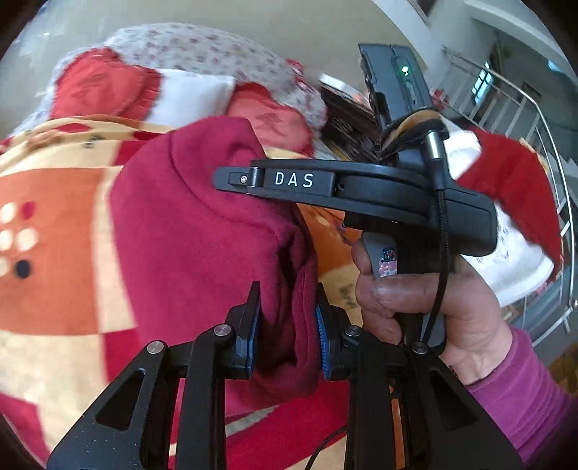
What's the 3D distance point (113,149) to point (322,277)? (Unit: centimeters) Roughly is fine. 42 cm or so.
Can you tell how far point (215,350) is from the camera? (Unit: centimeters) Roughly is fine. Point (215,350) sits about 6 cm away.
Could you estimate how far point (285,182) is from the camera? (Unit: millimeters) The depth is 83 mm.
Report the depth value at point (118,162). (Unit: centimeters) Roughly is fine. 27 cm from the camera.
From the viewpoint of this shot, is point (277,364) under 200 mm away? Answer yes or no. Yes
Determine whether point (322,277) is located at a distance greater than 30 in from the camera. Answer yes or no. No
